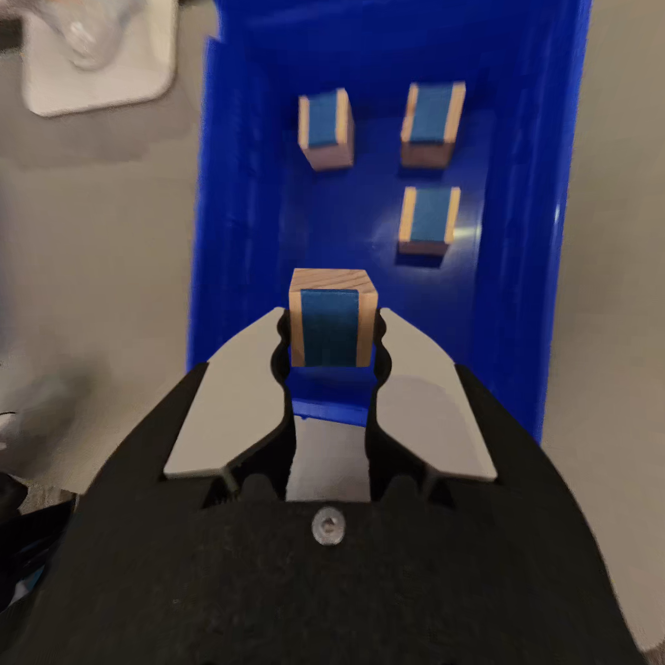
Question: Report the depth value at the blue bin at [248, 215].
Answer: 22.8 centimetres

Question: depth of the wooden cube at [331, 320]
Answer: 12.6 centimetres

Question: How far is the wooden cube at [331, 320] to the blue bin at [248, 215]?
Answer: 15.3 centimetres

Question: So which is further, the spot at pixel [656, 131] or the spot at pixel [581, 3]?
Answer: the spot at pixel [656, 131]

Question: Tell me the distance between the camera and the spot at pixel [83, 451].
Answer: 35.8 centimetres

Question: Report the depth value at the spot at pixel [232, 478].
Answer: 6.2 centimetres

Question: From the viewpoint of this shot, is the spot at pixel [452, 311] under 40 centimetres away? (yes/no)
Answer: yes

